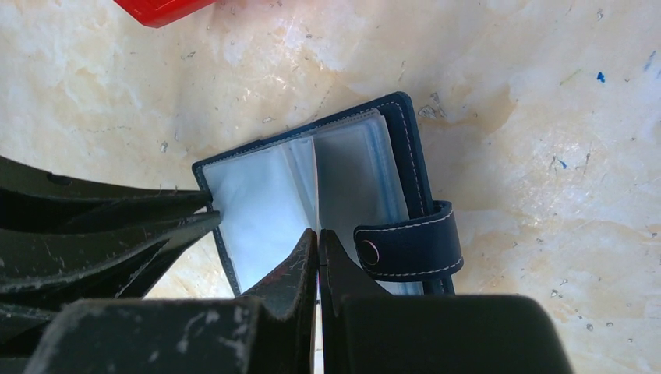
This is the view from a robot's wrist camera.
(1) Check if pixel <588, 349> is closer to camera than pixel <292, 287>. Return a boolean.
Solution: false
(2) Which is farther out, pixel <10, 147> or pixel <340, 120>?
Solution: pixel <10, 147>
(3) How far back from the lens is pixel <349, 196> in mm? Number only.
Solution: 157
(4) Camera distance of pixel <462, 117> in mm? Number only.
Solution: 147
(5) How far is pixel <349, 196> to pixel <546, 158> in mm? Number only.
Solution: 84
